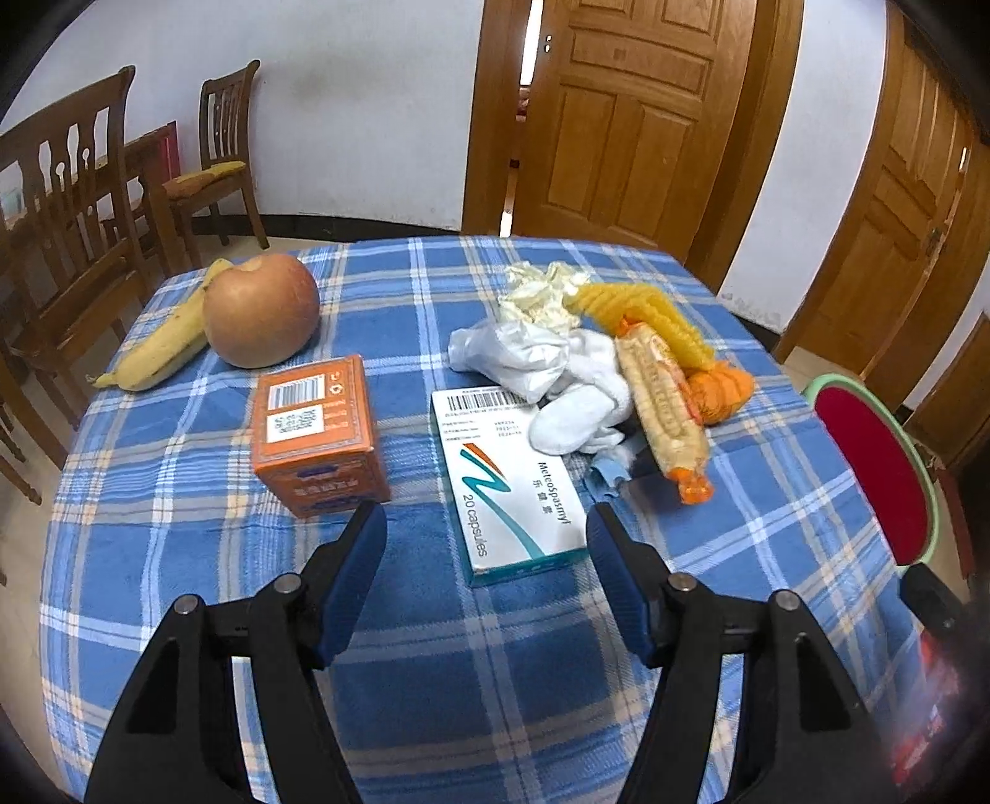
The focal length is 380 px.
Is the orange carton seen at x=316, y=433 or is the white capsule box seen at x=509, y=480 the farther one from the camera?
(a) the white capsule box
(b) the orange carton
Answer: (a) the white capsule box
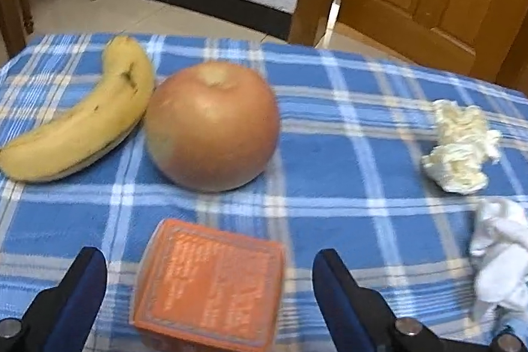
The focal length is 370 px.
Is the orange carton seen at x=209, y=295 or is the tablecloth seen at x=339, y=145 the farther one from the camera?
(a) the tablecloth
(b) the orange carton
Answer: (a) the tablecloth
